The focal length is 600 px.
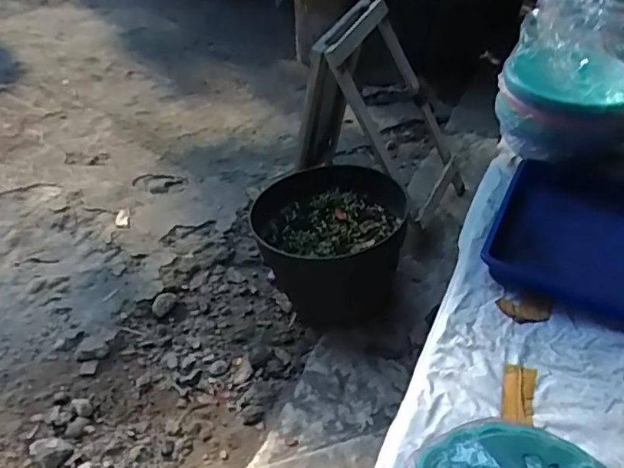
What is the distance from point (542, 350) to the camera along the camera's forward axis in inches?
33.16

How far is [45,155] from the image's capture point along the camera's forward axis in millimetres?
2000

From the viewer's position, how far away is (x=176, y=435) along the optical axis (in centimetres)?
130.1

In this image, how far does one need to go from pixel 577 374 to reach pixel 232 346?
88.0cm

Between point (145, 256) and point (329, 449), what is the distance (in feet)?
2.497

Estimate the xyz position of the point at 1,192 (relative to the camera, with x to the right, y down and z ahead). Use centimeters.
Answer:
(-91.0, -12.3, 181.8)

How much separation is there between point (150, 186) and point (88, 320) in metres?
0.519

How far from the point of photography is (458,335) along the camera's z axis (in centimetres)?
86.0

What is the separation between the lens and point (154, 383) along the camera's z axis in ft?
4.583

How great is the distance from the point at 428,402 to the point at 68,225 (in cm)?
132.3

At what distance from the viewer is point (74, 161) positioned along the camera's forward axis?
1.968m

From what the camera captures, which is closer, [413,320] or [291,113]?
[413,320]

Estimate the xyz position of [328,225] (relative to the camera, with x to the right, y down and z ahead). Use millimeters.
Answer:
(41, -21, 1435)

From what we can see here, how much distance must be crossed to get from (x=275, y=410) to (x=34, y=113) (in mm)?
1501

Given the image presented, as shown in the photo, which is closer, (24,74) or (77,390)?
(77,390)

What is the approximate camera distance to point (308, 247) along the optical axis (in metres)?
1.393

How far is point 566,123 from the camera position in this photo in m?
1.096

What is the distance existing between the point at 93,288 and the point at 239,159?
646 millimetres

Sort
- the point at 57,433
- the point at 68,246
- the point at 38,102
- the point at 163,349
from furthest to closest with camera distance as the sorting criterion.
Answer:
1. the point at 38,102
2. the point at 68,246
3. the point at 163,349
4. the point at 57,433

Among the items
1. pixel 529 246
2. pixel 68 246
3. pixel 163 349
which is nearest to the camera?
pixel 529 246

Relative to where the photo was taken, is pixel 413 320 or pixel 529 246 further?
pixel 413 320

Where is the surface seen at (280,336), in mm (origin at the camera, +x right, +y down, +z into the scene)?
(-76, 251, 1480)

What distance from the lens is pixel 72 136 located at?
7.201 ft
